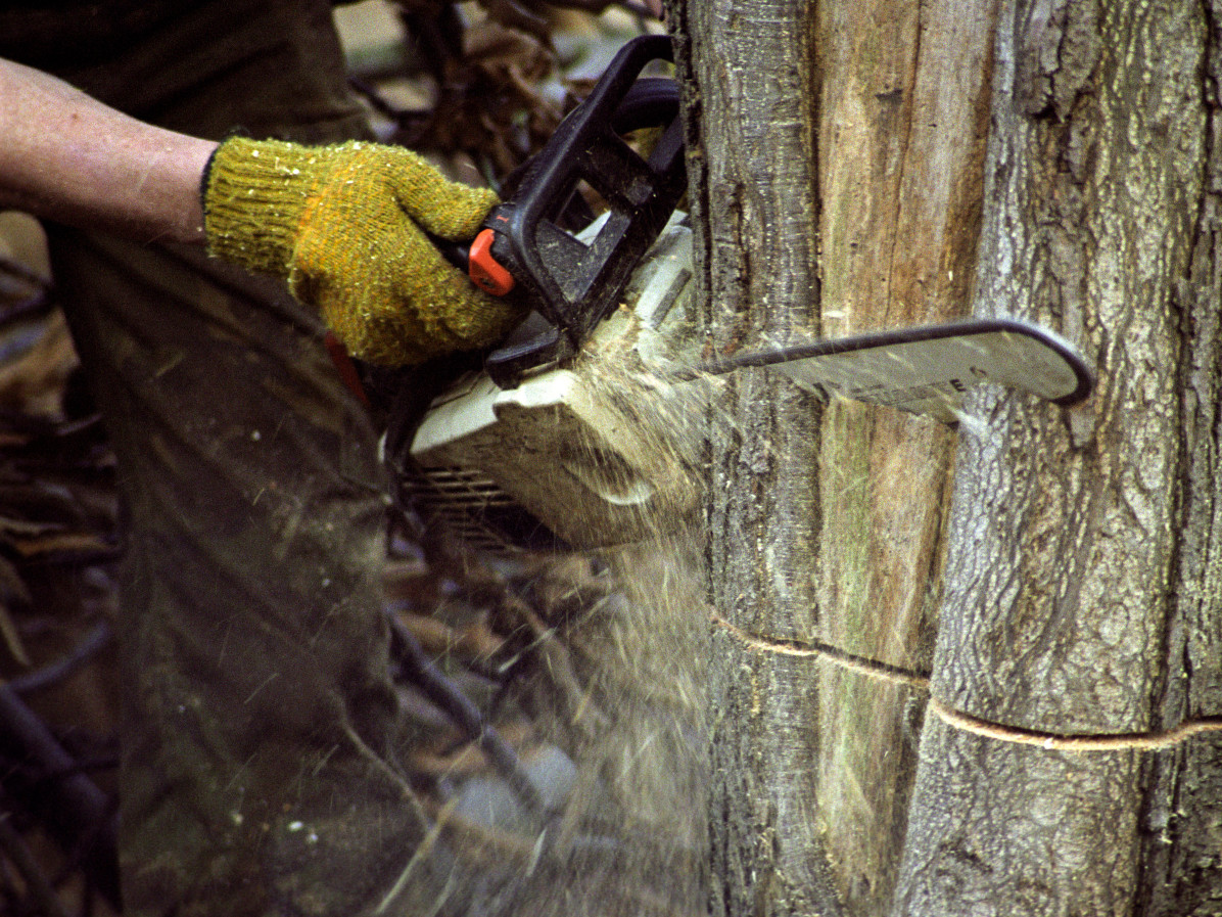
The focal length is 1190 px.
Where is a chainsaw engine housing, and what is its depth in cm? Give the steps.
Location: (575, 430)
Opposite edges: (452, 528), (693, 335)
Size in pixels = sqrt((693 - 452)**2 + (528 - 335)**2) = 309 px
Real size ~ 20.5 cm
Distance = focal length * real size / size in pixels = 1190 * 20.5 / 309 = 78.9 cm
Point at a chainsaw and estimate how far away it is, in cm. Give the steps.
Location: (638, 348)
Opposite edges: (402, 388), (1055, 335)
Size in pixels = sqrt((1055 - 402)**2 + (388 - 335)**2) = 655 px
Real size ~ 42.5 cm
Distance = focal length * real size / size in pixels = 1190 * 42.5 / 655 = 77.2 cm
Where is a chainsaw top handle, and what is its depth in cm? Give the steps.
Location: (549, 191)
Opposite edges: (499, 362), (669, 42)
Size in pixels = sqrt((669 - 499)**2 + (362 - 42)**2) = 362 px
Real size ~ 23.3 cm
Distance = focal length * real size / size in pixels = 1190 * 23.3 / 362 = 76.6 cm
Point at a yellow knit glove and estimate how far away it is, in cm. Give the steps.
Location: (358, 241)
Opposite edges: (210, 163), (511, 327)
Size in pixels = sqrt((511 - 210)**2 + (327 - 163)**2) = 343 px
Real size ~ 22.1 cm
Distance = focal length * real size / size in pixels = 1190 * 22.1 / 343 = 76.7 cm
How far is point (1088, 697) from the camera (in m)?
0.615
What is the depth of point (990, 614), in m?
0.622
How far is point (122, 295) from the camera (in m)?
1.039
